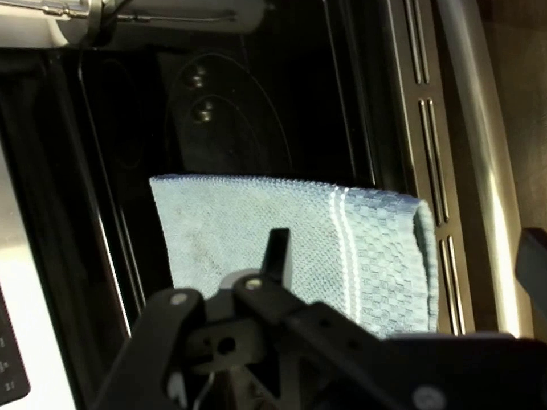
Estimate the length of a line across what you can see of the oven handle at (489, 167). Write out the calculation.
True size ≈ 2.5 cm
Endpoints: (474, 170), (510, 163)
Size in the image = √((510 - 474)² + (170 - 163)²) = 37 px
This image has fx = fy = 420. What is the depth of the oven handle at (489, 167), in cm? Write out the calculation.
Distance from the camera = focal length × true size / size in the image = 420 × 2.5 / 37 = 28.4 cm
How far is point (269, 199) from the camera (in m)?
0.361
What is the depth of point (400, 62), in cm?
31.2
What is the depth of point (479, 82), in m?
0.285
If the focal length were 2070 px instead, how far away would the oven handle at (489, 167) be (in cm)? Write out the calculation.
Distance from the camera = focal length × true size / size in the image = 2070 × 2.5 / 37 = 139.9 cm
